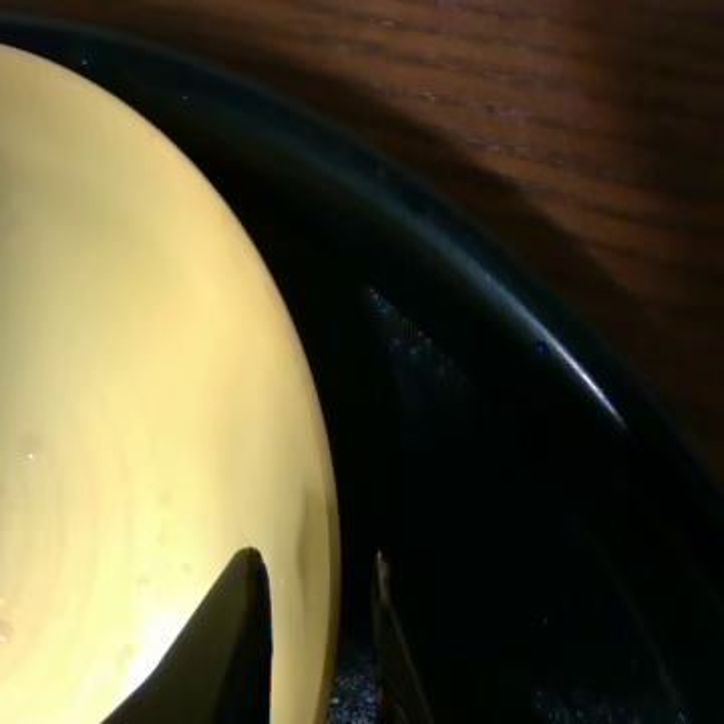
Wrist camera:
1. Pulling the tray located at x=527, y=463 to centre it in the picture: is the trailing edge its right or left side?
right
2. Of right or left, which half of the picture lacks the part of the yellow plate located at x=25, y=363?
right
